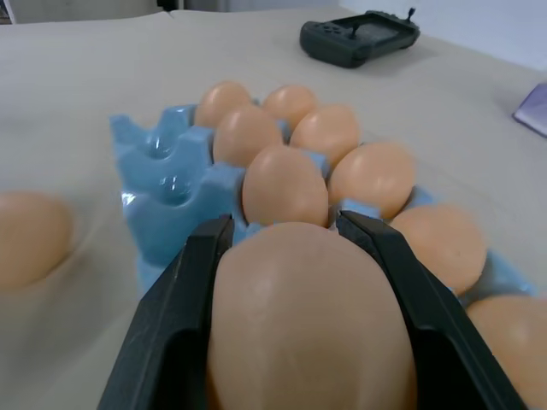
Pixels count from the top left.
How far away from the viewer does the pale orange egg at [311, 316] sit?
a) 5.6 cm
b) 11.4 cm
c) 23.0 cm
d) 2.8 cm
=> a)
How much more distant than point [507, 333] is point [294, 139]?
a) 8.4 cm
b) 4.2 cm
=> a)
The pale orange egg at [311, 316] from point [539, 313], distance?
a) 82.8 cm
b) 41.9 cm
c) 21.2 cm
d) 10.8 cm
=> d)
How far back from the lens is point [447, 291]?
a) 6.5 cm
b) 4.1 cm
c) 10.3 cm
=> a)
